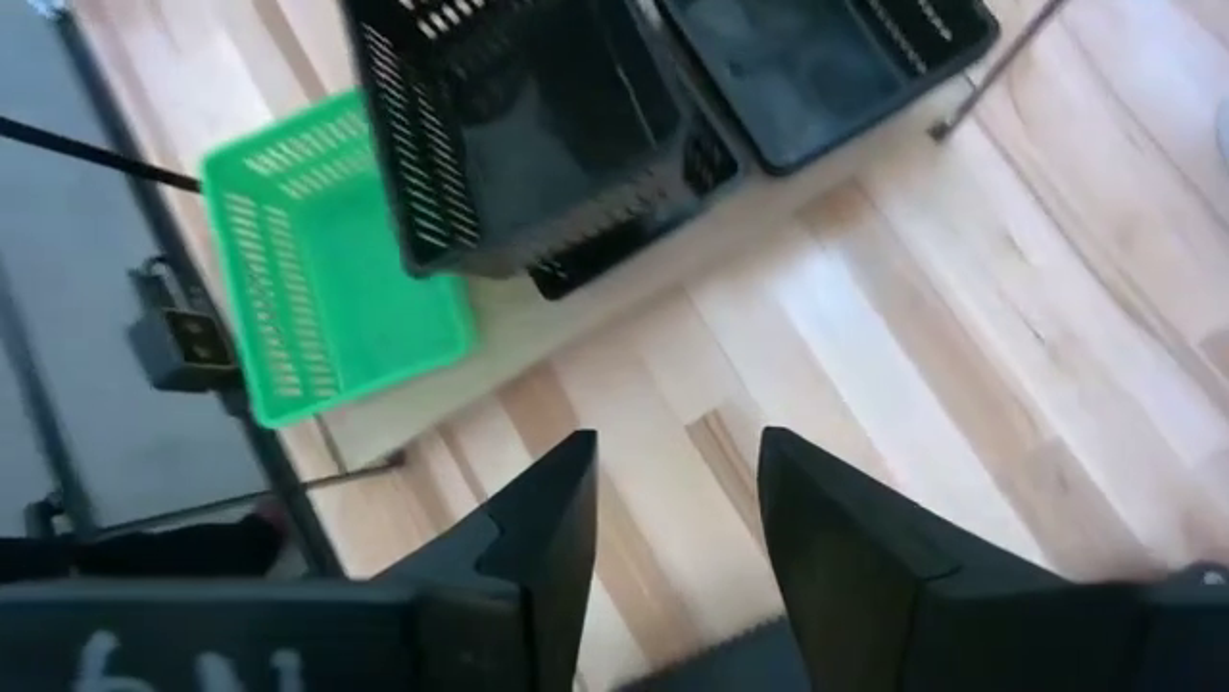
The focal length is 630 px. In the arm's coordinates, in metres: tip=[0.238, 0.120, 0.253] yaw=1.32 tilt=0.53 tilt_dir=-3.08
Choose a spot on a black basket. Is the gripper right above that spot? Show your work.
Black basket: pixel (527, 112)
Spot straight below the gripper: (714, 443)
Offset right in the picture ≈ -0.107 m
Offset up in the picture ≈ 0.197 m
Picture right, in the arm's axes = (cos(yaw), sin(yaw)) = (cos(1.32), sin(1.32)) = (0.248, 0.969)
Picture up, in the arm's axes = (-sin(yaw), cos(yaw)) = (-0.969, 0.248)
Move = offset right × picture right + offset up × picture up = -0.107 × (0.248, 0.969) + 0.197 × (-0.969, 0.248) = (-0.217, -0.055) m
Goal = tip + move = (0.238, 0.120) + (-0.217, -0.055) = (0.021, 0.065) m
Length of the move = √((-0.217)² + (-0.055)²) = 0.224 m
Lined up (within 0.02 m)? 0.224 ≥ 0.02, so no
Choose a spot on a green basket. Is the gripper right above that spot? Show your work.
Green basket: pixel (348, 327)
Spot straight below the gripper: (714, 443)
Offset right in the picture ≈ -0.221 m
Offset up in the picture ≈ 0.069 m
Picture right, in the arm's axes = (cos(yaw), sin(yaw)) = (cos(1.32), sin(1.32)) = (0.248, 0.969)
Picture up, in the arm's axes = (-sin(yaw), cos(yaw)) = (-0.969, 0.248)
Move = offset right × picture right + offset up × picture up = -0.221 × (0.248, 0.969) + 0.069 × (-0.969, 0.248) = (-0.122, -0.197) m
Goal = tip + move = (0.238, 0.120) + (-0.122, -0.197) = (0.116, -0.077) m
Length of the move = √((-0.122)² + (-0.197)²) = 0.232 m
Lined up (within 0.02 m)? 0.232 ≥ 0.02, so no
